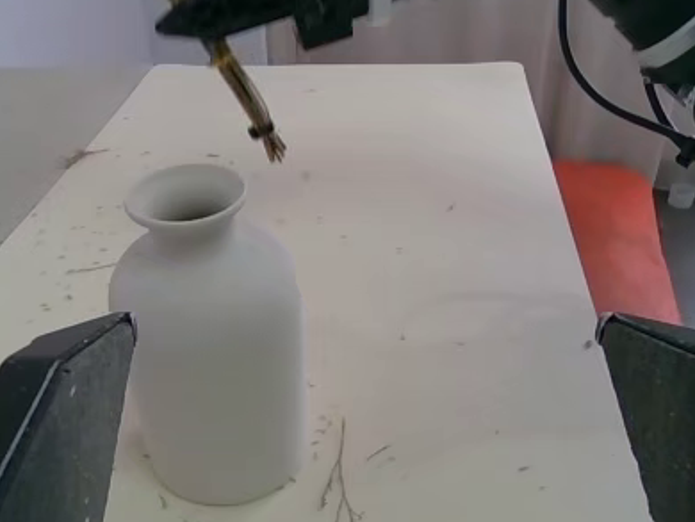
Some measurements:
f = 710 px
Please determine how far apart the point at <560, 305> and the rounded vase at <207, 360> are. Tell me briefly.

About 240 millimetres, straight-line.

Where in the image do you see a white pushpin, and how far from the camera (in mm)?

I can't tell, because I don't see any white pushpin.

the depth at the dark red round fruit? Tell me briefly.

The camera can't see the dark red round fruit from here.

